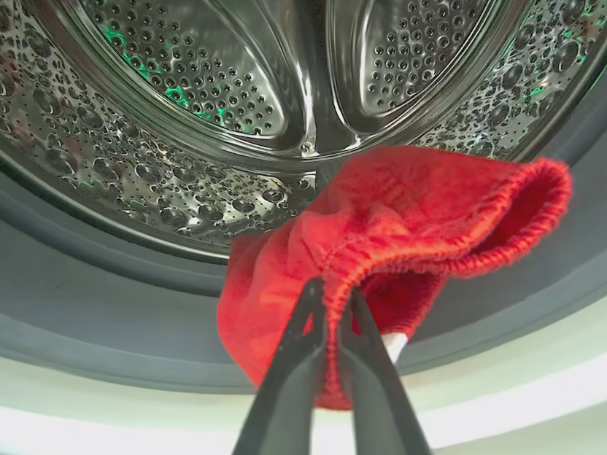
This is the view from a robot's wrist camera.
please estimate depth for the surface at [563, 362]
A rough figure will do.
About 6 inches.
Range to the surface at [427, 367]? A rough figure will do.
About 6 inches.
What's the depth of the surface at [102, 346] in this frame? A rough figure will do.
About 6 inches.
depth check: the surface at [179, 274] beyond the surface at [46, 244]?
Yes.
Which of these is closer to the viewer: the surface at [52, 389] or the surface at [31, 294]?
The surface at [31, 294].
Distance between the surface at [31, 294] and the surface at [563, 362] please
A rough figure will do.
About 9 inches.
